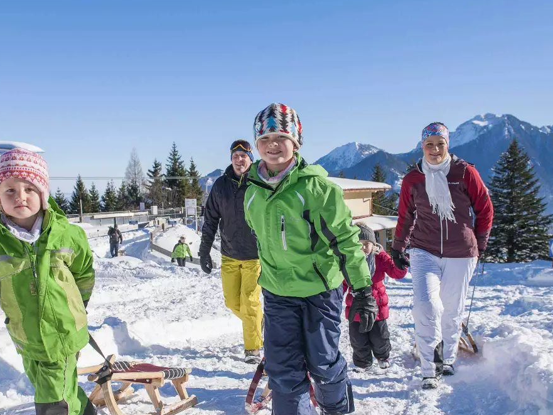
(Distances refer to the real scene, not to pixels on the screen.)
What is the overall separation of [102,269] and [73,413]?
14.4 meters

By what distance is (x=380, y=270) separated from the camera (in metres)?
5.05

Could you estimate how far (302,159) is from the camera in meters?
3.19

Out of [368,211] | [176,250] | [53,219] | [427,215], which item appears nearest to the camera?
[53,219]

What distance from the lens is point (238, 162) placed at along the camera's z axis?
17.0ft

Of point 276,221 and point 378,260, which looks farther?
point 378,260

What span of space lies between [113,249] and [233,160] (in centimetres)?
1978

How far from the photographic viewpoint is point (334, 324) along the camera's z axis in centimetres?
306

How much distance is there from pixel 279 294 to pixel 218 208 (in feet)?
7.51

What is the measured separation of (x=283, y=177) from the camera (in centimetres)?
308

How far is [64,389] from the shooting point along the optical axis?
8.47 ft

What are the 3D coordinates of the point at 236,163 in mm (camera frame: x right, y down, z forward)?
(-425, -455, 5171)

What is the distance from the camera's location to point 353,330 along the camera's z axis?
4618 mm

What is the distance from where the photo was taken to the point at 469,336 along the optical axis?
5.07 m

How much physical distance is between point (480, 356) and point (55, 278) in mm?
4015

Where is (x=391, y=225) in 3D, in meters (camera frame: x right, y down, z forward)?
(7.97, 1.34, 34.48)

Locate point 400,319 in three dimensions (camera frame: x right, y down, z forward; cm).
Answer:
(183, 167, 723)

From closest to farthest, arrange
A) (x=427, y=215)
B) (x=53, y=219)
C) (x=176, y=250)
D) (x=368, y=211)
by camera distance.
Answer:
(x=53, y=219) < (x=427, y=215) < (x=176, y=250) < (x=368, y=211)

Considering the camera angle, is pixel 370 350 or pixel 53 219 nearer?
pixel 53 219

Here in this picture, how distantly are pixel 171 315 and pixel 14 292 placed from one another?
4355 millimetres

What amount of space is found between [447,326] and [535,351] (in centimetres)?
69

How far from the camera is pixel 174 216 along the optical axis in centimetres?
4699

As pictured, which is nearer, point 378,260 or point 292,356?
point 292,356
